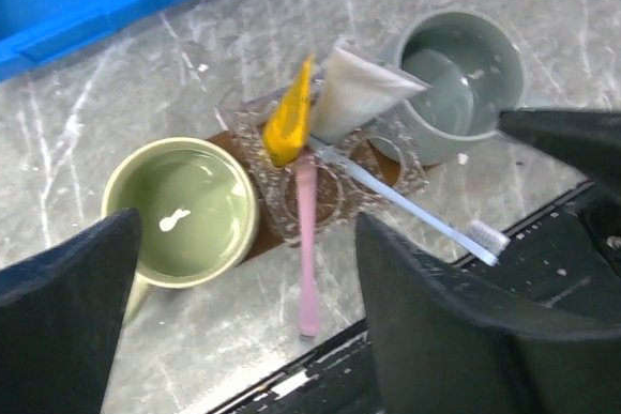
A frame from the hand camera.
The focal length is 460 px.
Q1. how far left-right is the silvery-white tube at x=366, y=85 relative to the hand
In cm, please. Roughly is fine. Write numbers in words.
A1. Right six centimetres.

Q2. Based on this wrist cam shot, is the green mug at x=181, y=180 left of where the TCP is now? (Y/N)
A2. Y.

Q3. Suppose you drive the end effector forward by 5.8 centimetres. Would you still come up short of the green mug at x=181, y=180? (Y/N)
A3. Y.

